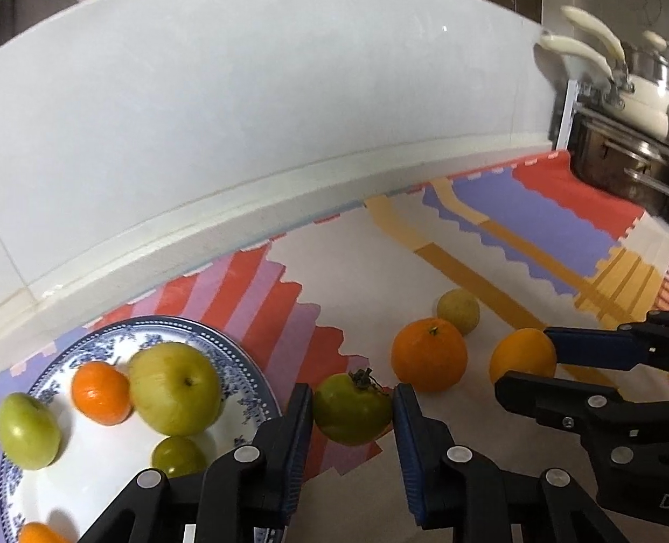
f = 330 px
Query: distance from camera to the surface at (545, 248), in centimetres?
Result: That's 27.2 centimetres.
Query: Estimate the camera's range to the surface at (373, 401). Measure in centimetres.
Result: The surface at (373, 401) sits about 10.8 centimetres away.
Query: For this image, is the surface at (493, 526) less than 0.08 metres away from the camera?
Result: Yes
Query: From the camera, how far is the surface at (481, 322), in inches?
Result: Close to 8.1 inches.
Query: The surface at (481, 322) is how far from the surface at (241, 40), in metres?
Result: Looks like 0.263 metres.
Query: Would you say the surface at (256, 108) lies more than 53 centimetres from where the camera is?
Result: No
